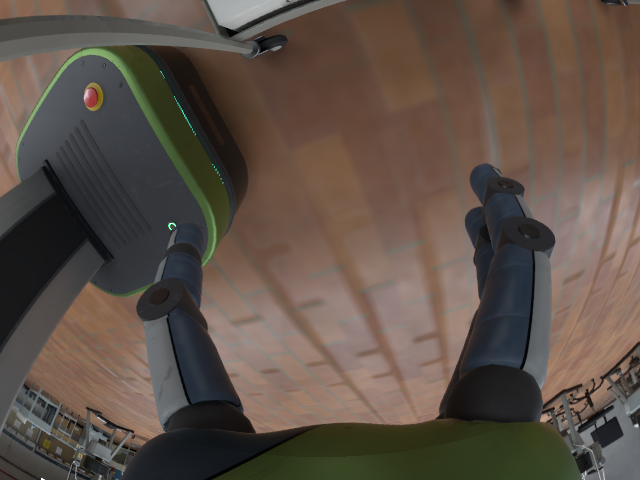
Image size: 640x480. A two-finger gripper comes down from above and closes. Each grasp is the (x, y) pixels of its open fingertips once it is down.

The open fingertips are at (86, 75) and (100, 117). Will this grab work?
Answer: Yes

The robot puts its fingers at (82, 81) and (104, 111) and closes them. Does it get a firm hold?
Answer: Yes

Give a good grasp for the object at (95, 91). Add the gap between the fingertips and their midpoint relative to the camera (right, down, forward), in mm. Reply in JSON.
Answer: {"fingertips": [[91, 79], [95, 114]], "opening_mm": 60, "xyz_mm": [-357, -225, 289]}

